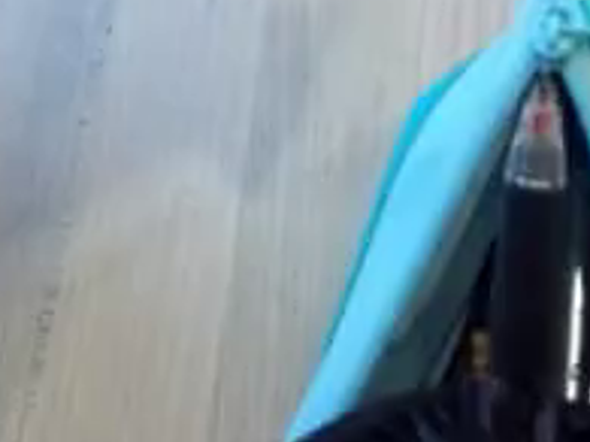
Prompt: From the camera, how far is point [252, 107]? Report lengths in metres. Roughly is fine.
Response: ~0.34 metres

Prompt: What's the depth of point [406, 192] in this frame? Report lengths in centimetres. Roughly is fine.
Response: ~23 centimetres

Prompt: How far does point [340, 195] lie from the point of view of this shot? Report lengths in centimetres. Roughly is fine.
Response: ~33 centimetres

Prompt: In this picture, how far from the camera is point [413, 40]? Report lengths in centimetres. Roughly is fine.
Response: ~35 centimetres

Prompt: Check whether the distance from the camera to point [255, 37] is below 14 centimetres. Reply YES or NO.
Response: NO

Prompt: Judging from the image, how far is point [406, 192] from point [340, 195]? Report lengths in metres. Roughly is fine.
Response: ~0.09 metres

